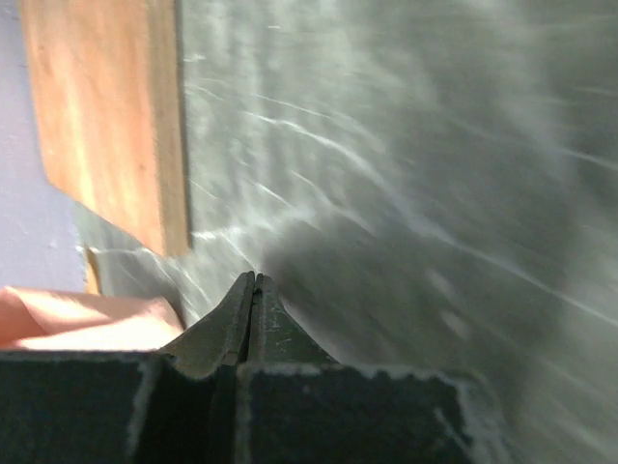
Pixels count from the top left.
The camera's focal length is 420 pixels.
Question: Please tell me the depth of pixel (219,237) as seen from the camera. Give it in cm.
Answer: approximately 16.9 cm

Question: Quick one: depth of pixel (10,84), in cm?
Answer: approximately 30.2 cm

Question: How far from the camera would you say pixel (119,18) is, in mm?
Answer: approximately 168 mm

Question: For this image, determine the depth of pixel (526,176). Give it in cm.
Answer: approximately 8.2 cm

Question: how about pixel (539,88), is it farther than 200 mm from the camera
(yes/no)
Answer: no

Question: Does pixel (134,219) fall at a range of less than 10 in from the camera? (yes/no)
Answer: yes

